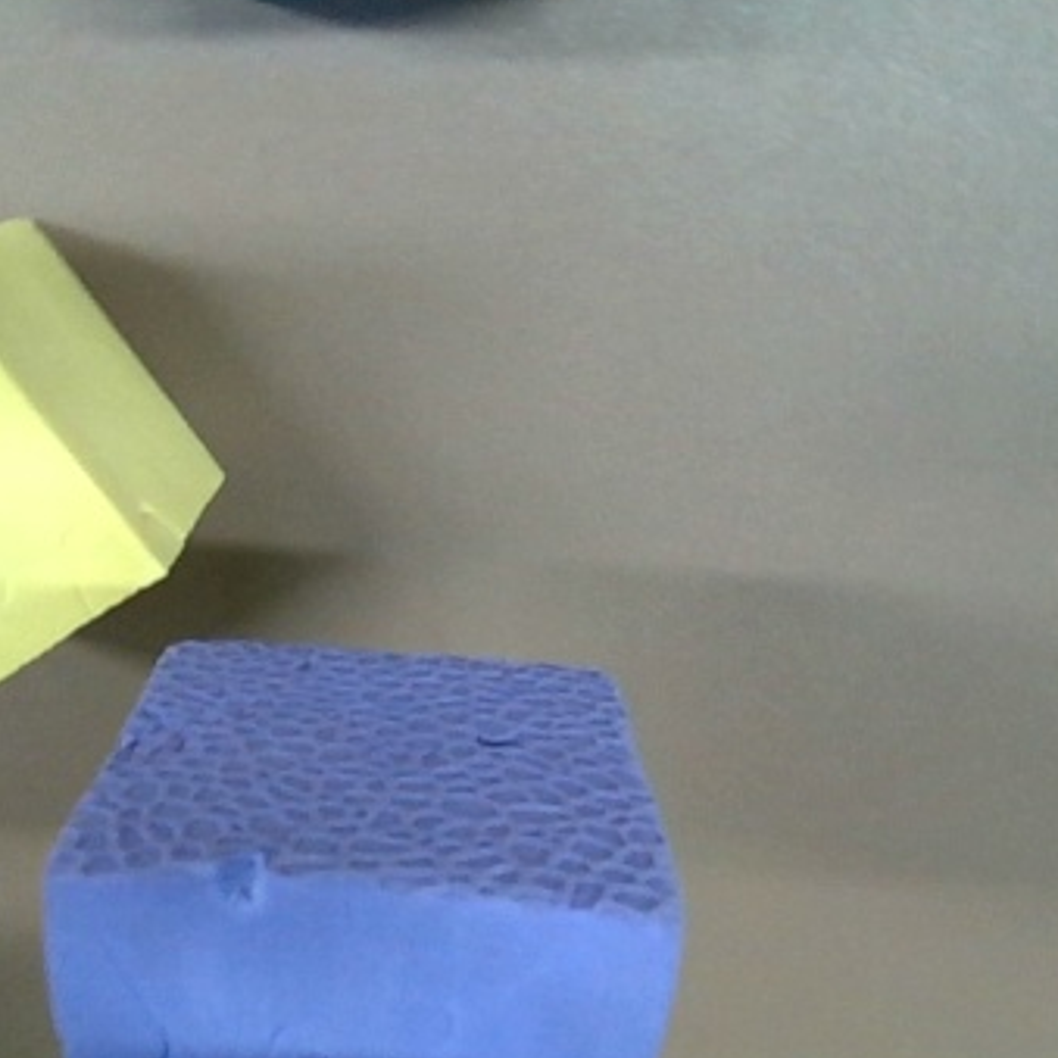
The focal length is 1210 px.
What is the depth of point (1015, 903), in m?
0.288
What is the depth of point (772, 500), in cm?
25.2
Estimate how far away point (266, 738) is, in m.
0.137
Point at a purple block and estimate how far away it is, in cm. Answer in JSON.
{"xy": [363, 891], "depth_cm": 10.9}
